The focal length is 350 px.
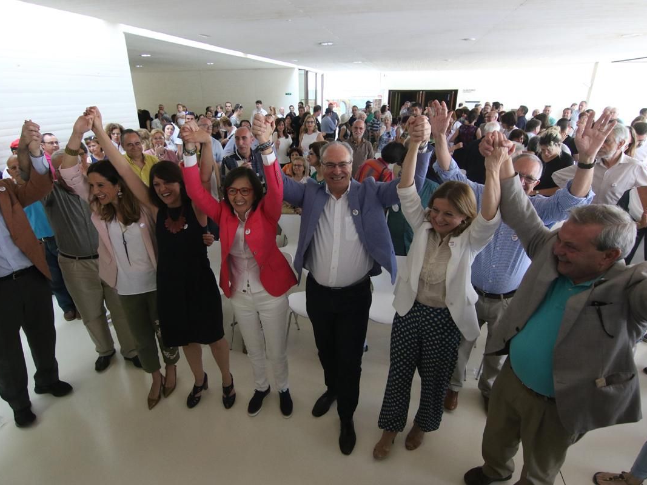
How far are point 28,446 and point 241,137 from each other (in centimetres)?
342

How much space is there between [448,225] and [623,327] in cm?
72

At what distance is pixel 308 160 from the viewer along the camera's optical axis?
14.3 feet

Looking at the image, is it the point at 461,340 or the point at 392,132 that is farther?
the point at 392,132

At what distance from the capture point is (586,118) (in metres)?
1.68

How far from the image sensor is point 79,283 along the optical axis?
2.55m

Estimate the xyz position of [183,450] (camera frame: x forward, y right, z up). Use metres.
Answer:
(2.13, -0.87, -1.28)

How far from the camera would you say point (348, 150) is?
1895mm

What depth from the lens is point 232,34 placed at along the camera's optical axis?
256 inches

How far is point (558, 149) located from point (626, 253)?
266cm

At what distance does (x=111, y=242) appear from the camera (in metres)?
2.10

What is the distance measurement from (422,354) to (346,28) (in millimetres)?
5684

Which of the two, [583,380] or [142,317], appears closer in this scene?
[583,380]

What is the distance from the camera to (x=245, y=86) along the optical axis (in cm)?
1604

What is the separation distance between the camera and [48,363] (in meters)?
2.43

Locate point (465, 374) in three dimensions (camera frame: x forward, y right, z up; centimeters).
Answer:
(272, 108, -100)

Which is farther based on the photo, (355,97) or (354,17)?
(355,97)

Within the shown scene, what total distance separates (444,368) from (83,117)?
2.44m

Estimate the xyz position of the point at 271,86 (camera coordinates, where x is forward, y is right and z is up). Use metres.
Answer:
(16.10, -2.40, 7.20)

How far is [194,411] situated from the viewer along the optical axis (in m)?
2.41

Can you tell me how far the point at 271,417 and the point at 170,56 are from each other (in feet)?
34.9

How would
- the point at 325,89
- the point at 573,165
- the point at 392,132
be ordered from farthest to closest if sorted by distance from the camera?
the point at 325,89 > the point at 392,132 > the point at 573,165

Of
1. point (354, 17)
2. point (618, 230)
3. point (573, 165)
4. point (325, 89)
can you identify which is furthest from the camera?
point (325, 89)
